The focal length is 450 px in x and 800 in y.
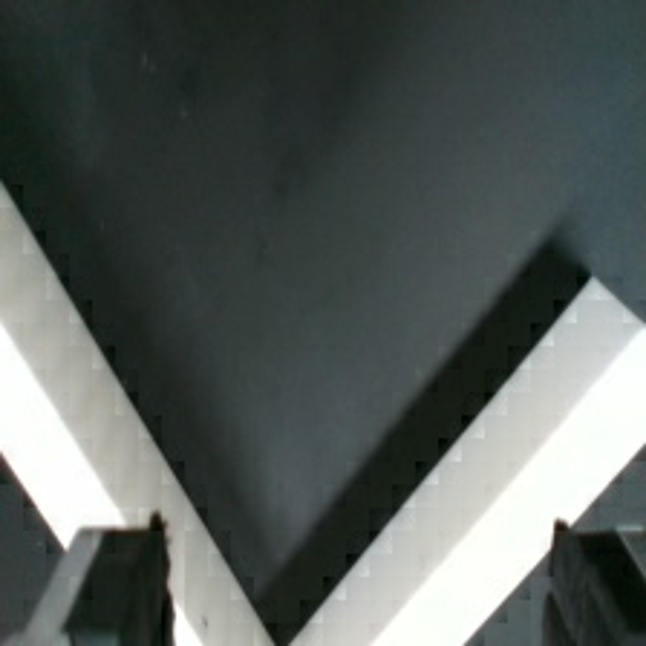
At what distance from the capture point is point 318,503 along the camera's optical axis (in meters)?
0.167

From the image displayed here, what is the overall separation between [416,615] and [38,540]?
0.150m

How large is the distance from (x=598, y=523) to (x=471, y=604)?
6.0 cm

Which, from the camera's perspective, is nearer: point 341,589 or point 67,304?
point 67,304

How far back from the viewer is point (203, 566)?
164 millimetres

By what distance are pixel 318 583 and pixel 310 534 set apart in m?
0.013

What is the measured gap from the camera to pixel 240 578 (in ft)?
0.563

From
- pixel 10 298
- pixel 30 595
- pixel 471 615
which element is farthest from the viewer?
pixel 30 595

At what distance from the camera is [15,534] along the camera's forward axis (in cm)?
18.4

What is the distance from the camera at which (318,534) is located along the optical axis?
0.556 ft

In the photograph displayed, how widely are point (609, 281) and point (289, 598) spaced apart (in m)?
0.129

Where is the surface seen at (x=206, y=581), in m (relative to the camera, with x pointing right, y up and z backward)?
(-0.044, -0.053, -0.164)

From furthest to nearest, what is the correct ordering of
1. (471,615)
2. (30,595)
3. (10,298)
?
(30,595)
(471,615)
(10,298)

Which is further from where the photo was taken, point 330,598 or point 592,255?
point 330,598

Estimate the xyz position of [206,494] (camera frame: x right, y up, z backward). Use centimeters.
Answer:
(-4.4, -3.6, -16.6)

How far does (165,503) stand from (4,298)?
61 millimetres

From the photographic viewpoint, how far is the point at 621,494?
175 mm

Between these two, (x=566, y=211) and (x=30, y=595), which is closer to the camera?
(x=566, y=211)

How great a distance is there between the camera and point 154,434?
0.521 ft

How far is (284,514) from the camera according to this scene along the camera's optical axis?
0.550 feet

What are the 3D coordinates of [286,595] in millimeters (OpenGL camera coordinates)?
(-16, -60, -175)

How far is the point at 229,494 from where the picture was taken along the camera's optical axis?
166mm
